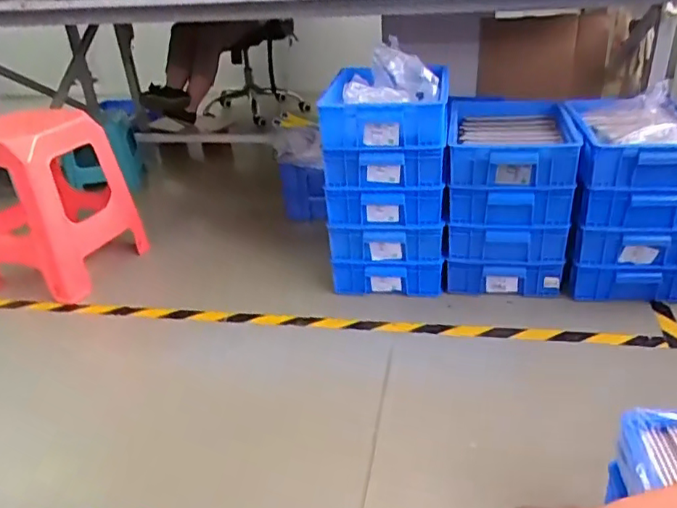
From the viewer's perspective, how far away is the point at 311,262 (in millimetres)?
1617

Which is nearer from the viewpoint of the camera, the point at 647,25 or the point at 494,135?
the point at 494,135

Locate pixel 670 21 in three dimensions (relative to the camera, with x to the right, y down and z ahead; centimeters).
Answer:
(98.3, -68.8, 167.1)

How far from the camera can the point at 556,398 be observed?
126.5 cm

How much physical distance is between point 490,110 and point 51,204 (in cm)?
115.3

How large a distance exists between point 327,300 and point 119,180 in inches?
25.54

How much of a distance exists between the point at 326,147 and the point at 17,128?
80.2cm

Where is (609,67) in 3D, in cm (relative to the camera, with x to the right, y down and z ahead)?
(103.0, -70.6, 215.2)

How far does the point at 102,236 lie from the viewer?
5.186ft

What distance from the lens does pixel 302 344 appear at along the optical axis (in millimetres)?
1401

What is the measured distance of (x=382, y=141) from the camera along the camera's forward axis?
1.28 m

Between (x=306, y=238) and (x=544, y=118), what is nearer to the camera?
(x=544, y=118)

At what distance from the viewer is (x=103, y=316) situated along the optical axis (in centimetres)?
147.6

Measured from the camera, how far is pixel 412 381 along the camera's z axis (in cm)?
133.2

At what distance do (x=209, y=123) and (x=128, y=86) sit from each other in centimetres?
41.9

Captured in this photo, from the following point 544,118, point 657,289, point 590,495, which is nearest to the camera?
point 590,495

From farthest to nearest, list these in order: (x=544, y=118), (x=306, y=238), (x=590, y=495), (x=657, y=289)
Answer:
(x=306, y=238) → (x=544, y=118) → (x=657, y=289) → (x=590, y=495)

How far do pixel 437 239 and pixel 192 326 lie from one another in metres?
0.64

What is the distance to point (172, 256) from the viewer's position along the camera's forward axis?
1.76 metres

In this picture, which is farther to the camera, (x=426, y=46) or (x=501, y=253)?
(x=426, y=46)

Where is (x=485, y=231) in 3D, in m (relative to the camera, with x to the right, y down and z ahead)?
(0.357, -0.055, 1.383)

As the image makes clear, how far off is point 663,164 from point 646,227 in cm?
15.2

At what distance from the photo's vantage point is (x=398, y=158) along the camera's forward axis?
1.31 meters
